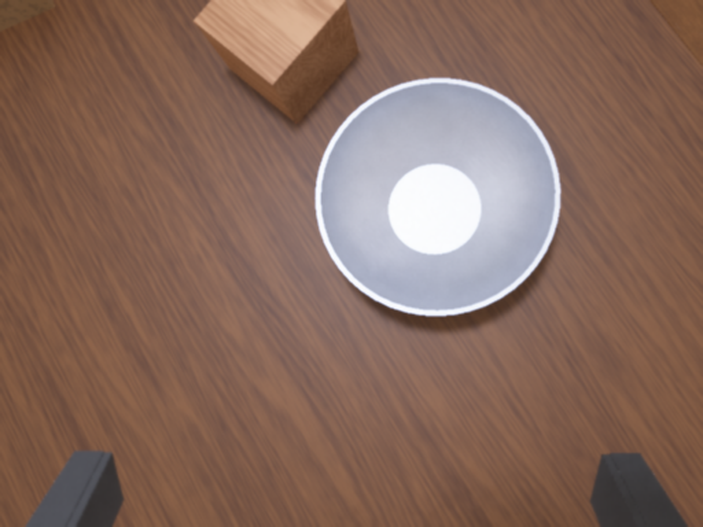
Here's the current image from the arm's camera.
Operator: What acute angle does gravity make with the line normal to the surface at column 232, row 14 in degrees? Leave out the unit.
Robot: 0
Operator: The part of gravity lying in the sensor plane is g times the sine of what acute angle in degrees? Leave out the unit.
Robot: 10
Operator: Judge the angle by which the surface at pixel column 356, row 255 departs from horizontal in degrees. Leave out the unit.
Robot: 49
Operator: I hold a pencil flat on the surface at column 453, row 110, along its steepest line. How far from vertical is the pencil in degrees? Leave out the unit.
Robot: 42
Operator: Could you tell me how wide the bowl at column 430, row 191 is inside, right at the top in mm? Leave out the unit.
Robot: 121
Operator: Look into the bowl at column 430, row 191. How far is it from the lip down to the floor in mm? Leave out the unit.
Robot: 36
